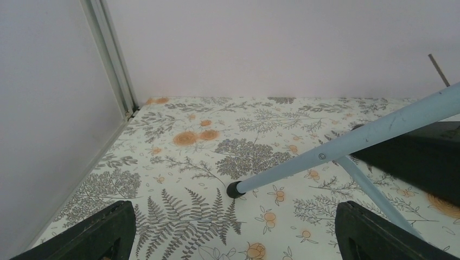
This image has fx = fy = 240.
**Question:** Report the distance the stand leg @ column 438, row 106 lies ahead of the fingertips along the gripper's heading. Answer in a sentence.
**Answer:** In the pointing direction, the distance still to close between the jaws and the stand leg @ column 438, row 106 is 1.3 inches.

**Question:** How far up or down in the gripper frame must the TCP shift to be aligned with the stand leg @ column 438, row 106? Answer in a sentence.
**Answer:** In the tool frame, the stand leg @ column 438, row 106's up/down displacement from the approach line is 1.4 inches up.

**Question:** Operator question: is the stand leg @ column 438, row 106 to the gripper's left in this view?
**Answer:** Nope.

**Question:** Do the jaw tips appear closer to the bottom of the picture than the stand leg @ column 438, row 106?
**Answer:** Yep.

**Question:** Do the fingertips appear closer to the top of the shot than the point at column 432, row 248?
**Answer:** Yep.

